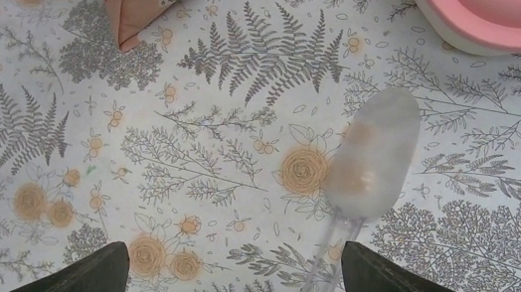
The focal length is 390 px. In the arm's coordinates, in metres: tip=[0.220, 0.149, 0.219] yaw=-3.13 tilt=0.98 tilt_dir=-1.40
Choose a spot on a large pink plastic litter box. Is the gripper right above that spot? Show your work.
Large pink plastic litter box: at (490, 6)
Spot straight below the gripper: (292, 244)
Gap right in the picture: about 0.136 m
Gap up in the picture: about 0.148 m
Picture right, in the arm's axes = (cos(yaw), sin(yaw)) = (cos(-3.13), sin(-3.13)) = (-1.000, -0.012)
Picture up, in the arm's axes = (-sin(yaw), cos(yaw)) = (0.012, -1.000)
Move = gap right * picture right + gap up * picture up = 0.136 * (-1.000, -0.012) + 0.148 * (0.012, -1.000) = (-0.134, -0.150) m
New position = tip + move = (0.220, 0.149) + (-0.134, -0.150) = (0.086, -0.001) m
Distance to move = sqrt((-0.134)^2 + (-0.150)^2) = 0.201 m
Lined up (within 0.02 m)? 0.201 >= 0.02, so no
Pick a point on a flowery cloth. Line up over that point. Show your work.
Flowery cloth: at (185, 147)
Spot straight below the gripper: (292, 244)
Gap right in the picture: about -0.101 m
Gap up in the picture: about 0.093 m
Picture right, in the arm's axes = (cos(yaw), sin(yaw)) = (cos(-3.13), sin(-3.13)) = (-1.000, -0.012)
Picture up, in the arm's axes = (-sin(yaw), cos(yaw)) = (0.012, -1.000)
Move = gap right * picture right + gap up * picture up = -0.101 * (-1.000, -0.012) + 0.093 * (0.012, -1.000) = (0.102, -0.092) m
New position = tip + move = (0.220, 0.149) + (0.102, -0.092) = (0.322, 0.057) m
Distance to move = sqrt(0.102^2 + (-0.092)^2) = 0.137 m
Already lined up (within 0.02 m)? 0.137 >= 0.02, so no
